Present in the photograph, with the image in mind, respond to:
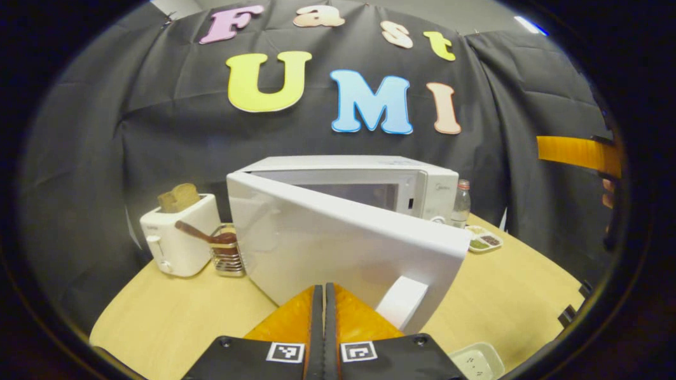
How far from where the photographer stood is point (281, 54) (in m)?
0.668

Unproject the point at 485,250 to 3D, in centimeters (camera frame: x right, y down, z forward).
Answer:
(49.7, 21.8, 51.6)

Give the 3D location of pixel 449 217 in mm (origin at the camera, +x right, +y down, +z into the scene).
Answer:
(251, 67, 404)

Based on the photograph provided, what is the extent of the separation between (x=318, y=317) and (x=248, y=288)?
1.222ft

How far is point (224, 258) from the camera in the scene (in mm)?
393

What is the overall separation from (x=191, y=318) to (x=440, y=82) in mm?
1378

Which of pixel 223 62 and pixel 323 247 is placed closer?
pixel 323 247

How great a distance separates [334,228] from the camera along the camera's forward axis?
0.525ft

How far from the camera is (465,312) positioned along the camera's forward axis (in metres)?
0.282

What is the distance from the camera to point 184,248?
1.112ft

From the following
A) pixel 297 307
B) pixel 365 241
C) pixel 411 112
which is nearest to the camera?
pixel 297 307

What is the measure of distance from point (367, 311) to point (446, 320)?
331 millimetres

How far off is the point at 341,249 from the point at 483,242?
65.0cm

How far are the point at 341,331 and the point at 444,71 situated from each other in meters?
1.258

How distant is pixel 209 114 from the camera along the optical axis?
618 mm

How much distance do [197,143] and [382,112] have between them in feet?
2.538

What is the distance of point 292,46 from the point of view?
676 millimetres

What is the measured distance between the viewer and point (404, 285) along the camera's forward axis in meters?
0.117

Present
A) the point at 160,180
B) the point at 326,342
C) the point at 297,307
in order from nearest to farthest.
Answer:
1. the point at 326,342
2. the point at 297,307
3. the point at 160,180

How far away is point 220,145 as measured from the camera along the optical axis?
25.96 inches

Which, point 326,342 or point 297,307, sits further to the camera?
point 297,307

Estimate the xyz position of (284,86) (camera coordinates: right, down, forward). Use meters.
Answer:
(-0.205, -0.481, 0.703)

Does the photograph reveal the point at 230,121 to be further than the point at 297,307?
Yes
